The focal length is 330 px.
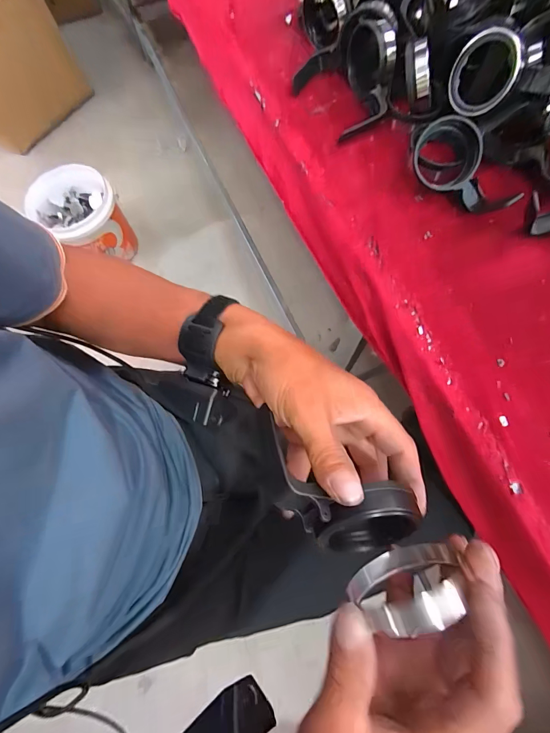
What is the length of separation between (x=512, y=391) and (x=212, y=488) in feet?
1.11

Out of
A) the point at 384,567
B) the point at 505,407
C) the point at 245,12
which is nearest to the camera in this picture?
the point at 384,567

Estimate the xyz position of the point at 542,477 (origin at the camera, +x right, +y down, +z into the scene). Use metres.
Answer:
(0.240, 0.100, 0.295)

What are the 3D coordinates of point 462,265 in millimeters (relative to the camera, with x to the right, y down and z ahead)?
(202, -109, 355)

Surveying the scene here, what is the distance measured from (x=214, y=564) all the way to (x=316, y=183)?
452mm

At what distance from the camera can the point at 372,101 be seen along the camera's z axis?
1.326ft

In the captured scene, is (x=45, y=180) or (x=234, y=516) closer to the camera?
(x=234, y=516)

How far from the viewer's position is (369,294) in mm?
367

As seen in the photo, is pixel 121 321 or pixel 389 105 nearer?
pixel 121 321

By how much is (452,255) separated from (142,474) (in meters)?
0.39

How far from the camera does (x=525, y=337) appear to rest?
1.089ft

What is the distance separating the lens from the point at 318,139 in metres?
0.41

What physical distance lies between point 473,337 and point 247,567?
0.34 m

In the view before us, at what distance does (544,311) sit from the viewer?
339 millimetres

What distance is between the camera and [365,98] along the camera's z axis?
0.41m

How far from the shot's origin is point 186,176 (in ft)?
4.88

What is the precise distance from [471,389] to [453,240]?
16.9 centimetres

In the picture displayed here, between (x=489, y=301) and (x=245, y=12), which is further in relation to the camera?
(x=245, y=12)

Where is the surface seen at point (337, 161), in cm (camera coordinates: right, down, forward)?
(7.6, -25.1, 40.1)

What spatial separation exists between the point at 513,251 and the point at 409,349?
163mm

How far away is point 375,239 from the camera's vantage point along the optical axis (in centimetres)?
36.5

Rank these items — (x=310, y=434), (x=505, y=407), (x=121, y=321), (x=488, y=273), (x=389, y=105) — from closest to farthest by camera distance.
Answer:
(x=310, y=434)
(x=121, y=321)
(x=505, y=407)
(x=488, y=273)
(x=389, y=105)

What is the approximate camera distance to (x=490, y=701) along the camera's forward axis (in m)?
0.15
